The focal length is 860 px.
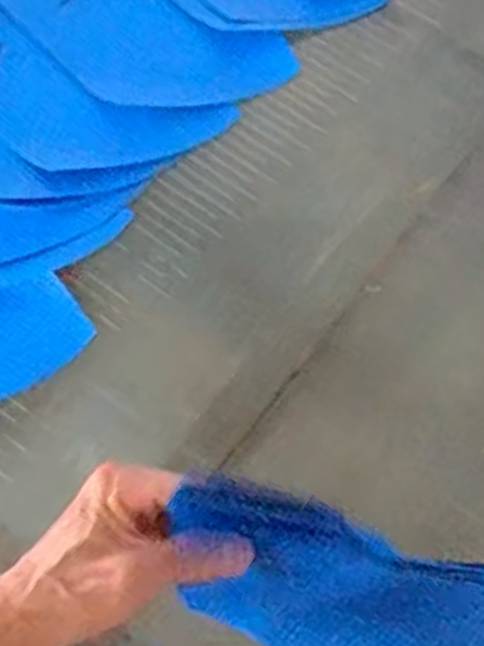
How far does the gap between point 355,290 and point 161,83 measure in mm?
221

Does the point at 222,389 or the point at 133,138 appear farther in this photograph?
the point at 133,138

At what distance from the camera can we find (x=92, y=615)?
407mm

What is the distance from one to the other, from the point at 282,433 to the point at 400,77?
292 mm

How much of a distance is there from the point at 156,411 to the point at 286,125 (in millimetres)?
230

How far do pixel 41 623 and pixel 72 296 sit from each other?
0.240 metres

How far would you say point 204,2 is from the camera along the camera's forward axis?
682 mm

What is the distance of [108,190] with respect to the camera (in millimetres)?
622

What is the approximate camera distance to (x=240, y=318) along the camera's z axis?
58.3 cm

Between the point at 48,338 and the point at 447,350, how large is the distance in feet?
0.861

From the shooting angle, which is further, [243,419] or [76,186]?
[76,186]

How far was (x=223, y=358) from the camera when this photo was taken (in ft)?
1.884

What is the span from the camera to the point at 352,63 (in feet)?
2.140

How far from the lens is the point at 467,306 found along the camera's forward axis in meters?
0.574

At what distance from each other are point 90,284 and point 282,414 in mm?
158

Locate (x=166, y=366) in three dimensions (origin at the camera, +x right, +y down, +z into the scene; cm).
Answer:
(-4.8, 2.8, 57.5)

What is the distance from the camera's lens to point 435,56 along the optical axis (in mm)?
653

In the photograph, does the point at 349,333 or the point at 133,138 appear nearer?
the point at 349,333

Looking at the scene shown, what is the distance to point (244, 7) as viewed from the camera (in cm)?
67.8

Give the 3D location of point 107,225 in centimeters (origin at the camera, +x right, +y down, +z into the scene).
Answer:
(-9.2, -6.8, 61.1)

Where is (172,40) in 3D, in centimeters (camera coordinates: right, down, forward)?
(-5.2, -21.7, 66.5)
